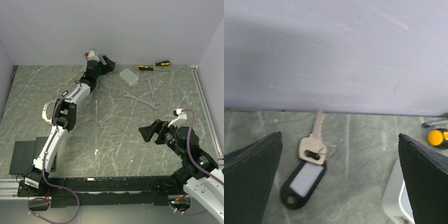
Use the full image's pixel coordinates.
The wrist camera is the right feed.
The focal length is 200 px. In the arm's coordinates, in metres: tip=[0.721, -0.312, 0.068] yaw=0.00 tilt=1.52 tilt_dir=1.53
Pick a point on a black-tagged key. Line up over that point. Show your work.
Black-tagged key: pixel (309, 147)
Spot straight below the gripper: (314, 152)
Gap right in the picture ≈ -0.005 m
Gap up in the picture ≈ 0.003 m
Picture right, in the arm's axes = (cos(yaw), sin(yaw)) = (cos(0.00), sin(0.00)) = (1.000, 0.000)
Picture up, in the arm's axes = (-sin(yaw), cos(yaw)) = (0.000, 1.000)
Move = gap right × picture right + gap up × picture up = -0.005 × (1.000, 0.000) + 0.003 × (0.000, 1.000) = (-0.005, 0.003) m
New position = tip + move = (0.721, -0.312) + (-0.005, 0.003) = (0.716, -0.309) m
Distance to move = √((-0.005)² + 0.003²) = 0.006 m
Lined up before moving (within 0.02 m)? 0.006 < 0.02, so yes
